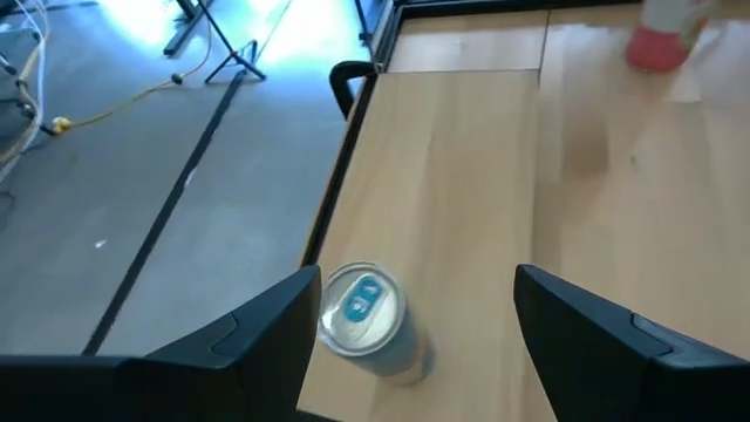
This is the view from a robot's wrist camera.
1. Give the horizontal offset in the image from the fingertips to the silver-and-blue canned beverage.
1.4 cm to the left
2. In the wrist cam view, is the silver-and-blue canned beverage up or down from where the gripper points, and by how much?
6.5 cm down
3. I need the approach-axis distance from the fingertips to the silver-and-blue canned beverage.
about 6.2 cm
